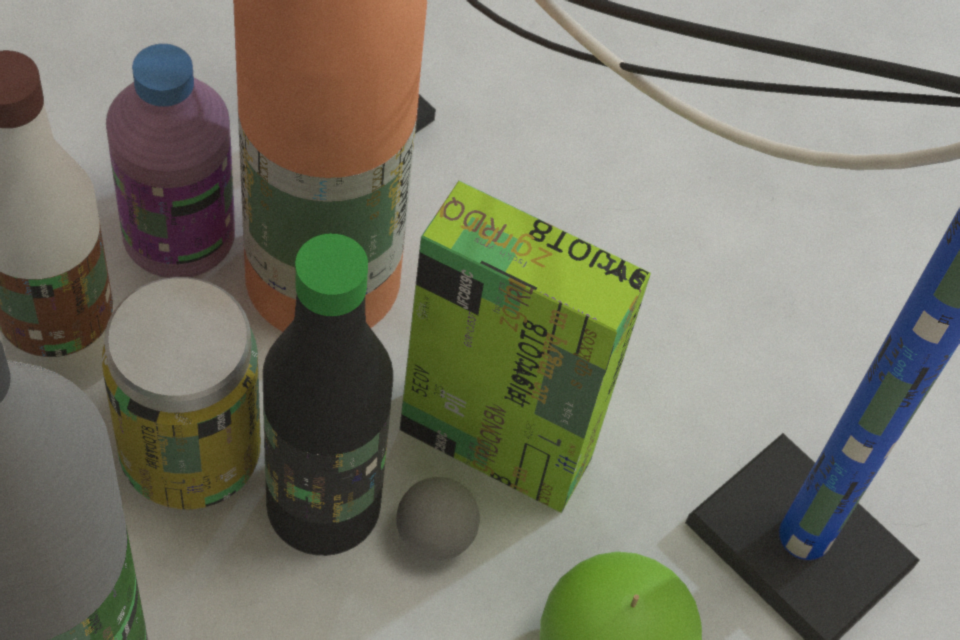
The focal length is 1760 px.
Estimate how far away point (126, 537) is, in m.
0.74
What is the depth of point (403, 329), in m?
0.98
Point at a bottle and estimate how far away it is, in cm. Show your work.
Location: (326, 406)
Edges: (263, 395), (391, 395)
Size in pixels = 391 − 263 = 128 px
Actual size ≈ 5.8 cm
Depth = focal length × actual size ÷ size in pixels = 1760 × 5.8 ÷ 128 = 79.8 cm
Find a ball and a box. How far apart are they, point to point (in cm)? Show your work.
Ball: at (438, 518), depth ≈ 88.2 cm
Box: at (515, 343), depth ≈ 82.3 cm
Offset in the image plane ≈ 9.6 cm
Depth offset = 88.2 − 82.3 = 5.9 cm
Straight-line distance = √(offset in the image plane² + depth offset²) = √(9.6² + 5.9²) = 11.3 cm
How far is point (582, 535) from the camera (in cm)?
92.9
